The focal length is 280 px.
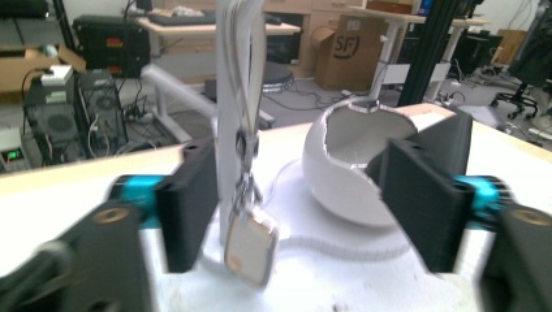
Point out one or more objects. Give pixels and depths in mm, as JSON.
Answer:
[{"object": "small tag", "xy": [251, 251], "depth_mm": 191}]

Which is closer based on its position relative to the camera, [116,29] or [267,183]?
[267,183]

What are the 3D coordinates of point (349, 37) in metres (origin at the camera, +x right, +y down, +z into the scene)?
(0.646, -1.050, 2.481)

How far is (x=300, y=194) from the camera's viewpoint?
0.318m

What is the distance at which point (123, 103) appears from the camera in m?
1.952

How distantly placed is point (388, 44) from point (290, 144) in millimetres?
2033

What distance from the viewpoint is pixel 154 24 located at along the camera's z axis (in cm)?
125.7

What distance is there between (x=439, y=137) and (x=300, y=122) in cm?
179.0

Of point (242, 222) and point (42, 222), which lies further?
point (42, 222)

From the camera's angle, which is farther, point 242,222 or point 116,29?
point 116,29

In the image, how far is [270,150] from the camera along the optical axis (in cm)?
41.9

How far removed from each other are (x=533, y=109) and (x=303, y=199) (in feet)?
10.547

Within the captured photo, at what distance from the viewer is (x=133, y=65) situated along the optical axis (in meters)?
2.353

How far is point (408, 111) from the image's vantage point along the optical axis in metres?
0.646

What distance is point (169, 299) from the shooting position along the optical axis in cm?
21.5

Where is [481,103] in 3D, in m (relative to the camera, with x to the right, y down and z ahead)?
(1.955, -0.504, 2.676)

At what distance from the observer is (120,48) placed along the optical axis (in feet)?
7.411

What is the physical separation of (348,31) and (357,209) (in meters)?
2.533
